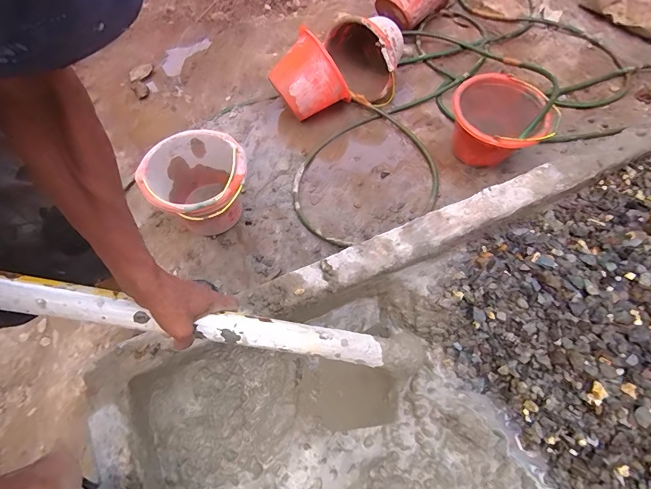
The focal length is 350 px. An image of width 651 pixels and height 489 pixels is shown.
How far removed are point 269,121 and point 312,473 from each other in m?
1.092

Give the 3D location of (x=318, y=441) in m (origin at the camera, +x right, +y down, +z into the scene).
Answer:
(-0.015, 0.405, 0.723)

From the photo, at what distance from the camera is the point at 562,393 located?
0.689m

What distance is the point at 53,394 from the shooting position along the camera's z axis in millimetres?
888

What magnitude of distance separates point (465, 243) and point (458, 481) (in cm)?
49.6

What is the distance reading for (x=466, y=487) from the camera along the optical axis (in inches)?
26.01

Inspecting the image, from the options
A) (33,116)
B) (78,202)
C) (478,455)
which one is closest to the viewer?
(33,116)

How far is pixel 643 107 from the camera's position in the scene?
1227mm

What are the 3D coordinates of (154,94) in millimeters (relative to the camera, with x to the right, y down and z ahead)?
(-631, -554, 1298)

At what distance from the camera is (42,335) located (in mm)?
939

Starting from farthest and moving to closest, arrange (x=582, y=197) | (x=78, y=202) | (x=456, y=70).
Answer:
(x=456, y=70) → (x=582, y=197) → (x=78, y=202)

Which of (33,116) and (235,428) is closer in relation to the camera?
(33,116)

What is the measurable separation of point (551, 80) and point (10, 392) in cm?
180.6

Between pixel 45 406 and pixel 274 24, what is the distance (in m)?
1.516

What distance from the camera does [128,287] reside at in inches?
15.01

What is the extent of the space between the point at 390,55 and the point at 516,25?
58.4cm

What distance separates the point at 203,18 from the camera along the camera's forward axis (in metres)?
1.516

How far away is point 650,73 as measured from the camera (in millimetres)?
1258

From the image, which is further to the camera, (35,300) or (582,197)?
(582,197)

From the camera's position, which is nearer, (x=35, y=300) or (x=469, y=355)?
(x=35, y=300)

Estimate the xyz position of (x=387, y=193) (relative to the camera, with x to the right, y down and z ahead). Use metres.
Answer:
(0.197, -0.160, 1.110)

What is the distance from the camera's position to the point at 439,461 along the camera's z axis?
2.255ft

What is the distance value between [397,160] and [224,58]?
31.71 inches
